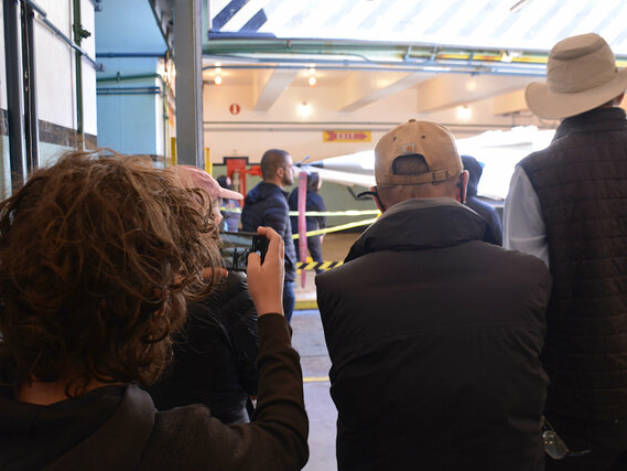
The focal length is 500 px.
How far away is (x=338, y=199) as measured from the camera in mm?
17898

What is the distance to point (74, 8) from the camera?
289cm

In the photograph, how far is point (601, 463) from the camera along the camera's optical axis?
5.23 ft

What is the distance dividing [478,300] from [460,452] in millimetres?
363

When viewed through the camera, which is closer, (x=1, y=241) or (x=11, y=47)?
(x=1, y=241)

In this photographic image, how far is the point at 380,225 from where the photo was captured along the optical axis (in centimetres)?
138

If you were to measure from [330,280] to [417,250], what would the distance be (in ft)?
0.79

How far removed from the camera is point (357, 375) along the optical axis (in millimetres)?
1243

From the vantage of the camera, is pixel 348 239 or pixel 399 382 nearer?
pixel 399 382

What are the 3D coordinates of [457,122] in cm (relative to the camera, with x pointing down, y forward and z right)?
(-396, 1756, 508)

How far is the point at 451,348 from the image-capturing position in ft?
3.93

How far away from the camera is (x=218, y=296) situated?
59.0 inches

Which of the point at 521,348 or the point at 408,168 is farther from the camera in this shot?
the point at 408,168

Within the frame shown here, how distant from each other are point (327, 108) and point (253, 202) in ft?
46.1

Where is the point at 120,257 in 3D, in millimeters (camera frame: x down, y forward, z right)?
(33, 761, -292)

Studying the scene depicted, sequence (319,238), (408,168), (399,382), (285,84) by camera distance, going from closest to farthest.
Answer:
(399,382) → (408,168) → (319,238) → (285,84)

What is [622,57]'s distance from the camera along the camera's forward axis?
5140mm

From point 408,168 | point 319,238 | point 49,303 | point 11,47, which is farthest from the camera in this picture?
point 319,238

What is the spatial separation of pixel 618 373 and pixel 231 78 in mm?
15855

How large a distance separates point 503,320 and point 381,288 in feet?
1.00

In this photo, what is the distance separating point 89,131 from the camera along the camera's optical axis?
3.26m

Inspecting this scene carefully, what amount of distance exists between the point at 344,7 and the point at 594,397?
3.96 m

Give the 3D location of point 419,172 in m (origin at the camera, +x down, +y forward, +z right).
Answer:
(-0.19, 1.53, 0.32)
